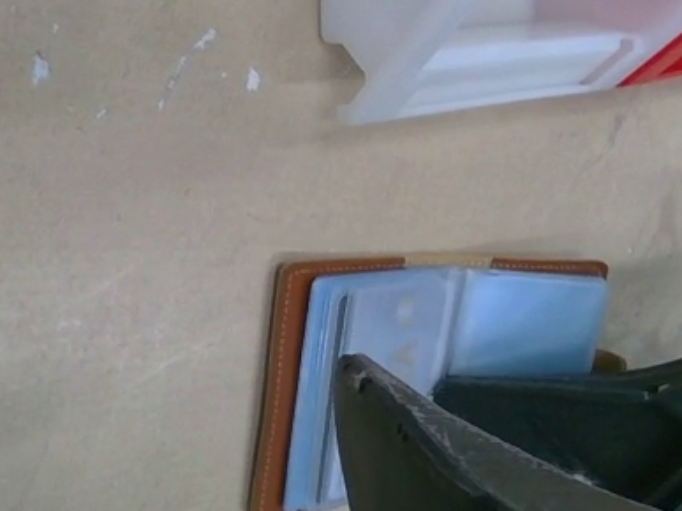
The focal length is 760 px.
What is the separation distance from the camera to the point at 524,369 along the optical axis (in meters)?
0.34

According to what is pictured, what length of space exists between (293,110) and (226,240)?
50 millimetres

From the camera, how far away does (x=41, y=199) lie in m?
0.22

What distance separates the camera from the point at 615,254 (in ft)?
1.27

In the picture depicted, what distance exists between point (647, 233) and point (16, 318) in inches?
11.89

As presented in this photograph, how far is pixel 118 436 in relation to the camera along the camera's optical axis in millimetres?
251

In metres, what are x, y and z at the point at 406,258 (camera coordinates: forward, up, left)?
(0.309, -0.001, -0.024)

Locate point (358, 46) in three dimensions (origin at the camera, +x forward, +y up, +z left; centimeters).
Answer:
(24.0, 6.5, -0.4)

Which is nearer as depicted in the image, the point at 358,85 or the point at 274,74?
the point at 274,74

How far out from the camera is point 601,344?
0.40 metres

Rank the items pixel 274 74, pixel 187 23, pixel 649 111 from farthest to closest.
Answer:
1. pixel 649 111
2. pixel 274 74
3. pixel 187 23

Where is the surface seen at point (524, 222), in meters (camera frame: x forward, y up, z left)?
(0.343, 0.014, -0.076)

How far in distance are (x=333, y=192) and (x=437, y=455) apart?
0.621ft

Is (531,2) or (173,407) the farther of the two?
(531,2)

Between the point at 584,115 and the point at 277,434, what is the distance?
19.0 centimetres

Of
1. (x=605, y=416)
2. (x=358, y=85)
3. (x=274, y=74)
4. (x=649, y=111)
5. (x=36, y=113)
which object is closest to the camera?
(x=36, y=113)

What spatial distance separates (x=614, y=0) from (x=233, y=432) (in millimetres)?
205

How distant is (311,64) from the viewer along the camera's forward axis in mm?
261

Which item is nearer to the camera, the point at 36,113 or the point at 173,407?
the point at 36,113

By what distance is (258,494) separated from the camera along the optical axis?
0.29 metres

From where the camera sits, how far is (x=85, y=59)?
0.700 feet

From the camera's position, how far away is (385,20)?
22.2cm

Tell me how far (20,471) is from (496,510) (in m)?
0.20
